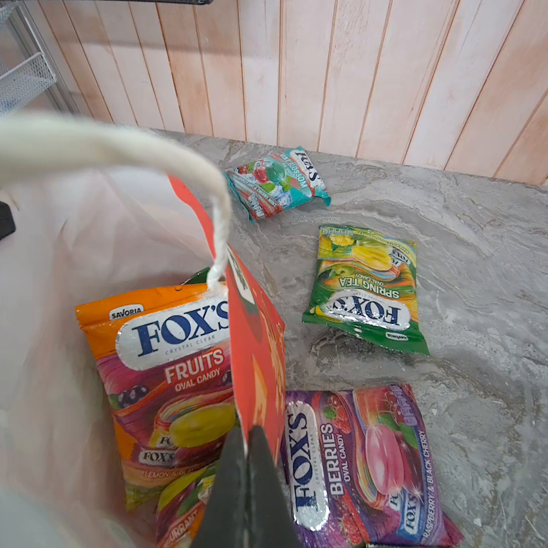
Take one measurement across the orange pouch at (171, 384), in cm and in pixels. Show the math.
True size ≈ 13.7 cm
Edges: (147, 289), (194, 470)
Size in the image = √((194 − 147)² + (470 − 289)²) = 187 px
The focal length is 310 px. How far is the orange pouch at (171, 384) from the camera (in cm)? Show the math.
Distance from the camera = focal length × true size ÷ size in the image = 310 × 13.7 ÷ 187 = 22.7 cm
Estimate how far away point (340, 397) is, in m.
0.32
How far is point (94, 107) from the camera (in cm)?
68.7
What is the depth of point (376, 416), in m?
0.30
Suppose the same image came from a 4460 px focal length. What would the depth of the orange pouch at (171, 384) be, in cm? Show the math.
Distance from the camera = focal length × true size ÷ size in the image = 4460 × 13.7 ÷ 187 = 326.7 cm
